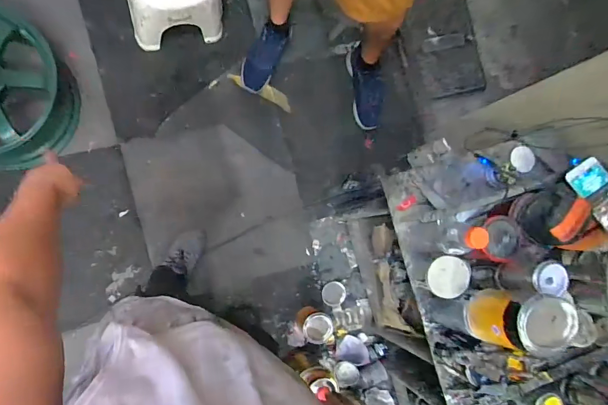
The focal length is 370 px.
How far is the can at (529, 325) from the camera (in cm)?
71.0
